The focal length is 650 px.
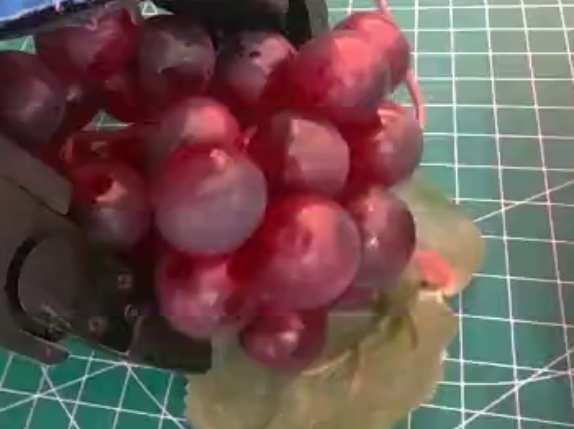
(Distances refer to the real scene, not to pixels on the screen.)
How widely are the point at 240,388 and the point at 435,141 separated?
7.4cm

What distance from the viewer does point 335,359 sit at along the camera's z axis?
112 mm

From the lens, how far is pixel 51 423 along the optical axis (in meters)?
0.128

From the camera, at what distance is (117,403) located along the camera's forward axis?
129 millimetres

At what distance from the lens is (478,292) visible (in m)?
0.134

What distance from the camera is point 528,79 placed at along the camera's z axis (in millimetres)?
161

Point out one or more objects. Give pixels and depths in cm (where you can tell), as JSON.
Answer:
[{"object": "green leaf", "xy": [328, 382], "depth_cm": 11.3}, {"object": "grapes", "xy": [238, 200]}]

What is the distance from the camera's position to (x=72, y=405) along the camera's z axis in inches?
5.10

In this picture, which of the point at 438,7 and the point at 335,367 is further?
the point at 438,7

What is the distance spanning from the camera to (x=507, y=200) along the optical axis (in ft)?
0.473

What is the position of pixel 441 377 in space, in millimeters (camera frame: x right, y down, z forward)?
(28, 30, 125)

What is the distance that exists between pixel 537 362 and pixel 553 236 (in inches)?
1.06

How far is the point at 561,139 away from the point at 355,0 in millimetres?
67

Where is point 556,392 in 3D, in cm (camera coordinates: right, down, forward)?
(4.7, 3.1, 12.3)

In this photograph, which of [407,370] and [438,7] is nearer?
[407,370]

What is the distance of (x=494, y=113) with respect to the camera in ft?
0.513
